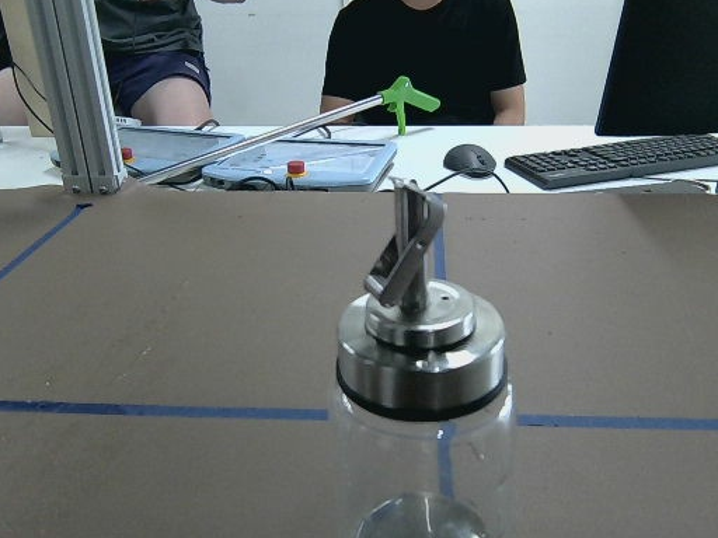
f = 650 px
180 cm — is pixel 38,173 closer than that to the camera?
yes

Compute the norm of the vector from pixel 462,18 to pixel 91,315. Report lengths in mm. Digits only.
1287

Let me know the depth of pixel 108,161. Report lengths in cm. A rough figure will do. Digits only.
74

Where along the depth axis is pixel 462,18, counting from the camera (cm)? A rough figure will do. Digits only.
154

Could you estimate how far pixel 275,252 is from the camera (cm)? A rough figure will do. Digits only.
63

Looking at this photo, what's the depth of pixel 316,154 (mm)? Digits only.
1141

